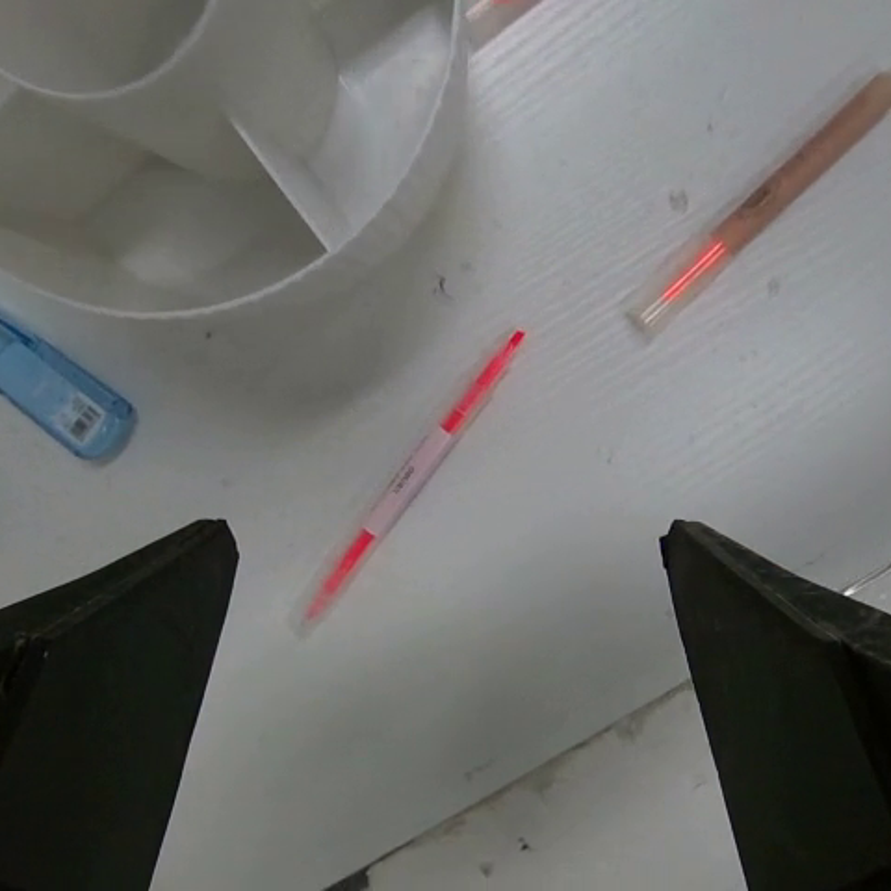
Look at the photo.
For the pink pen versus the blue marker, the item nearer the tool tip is the pink pen.
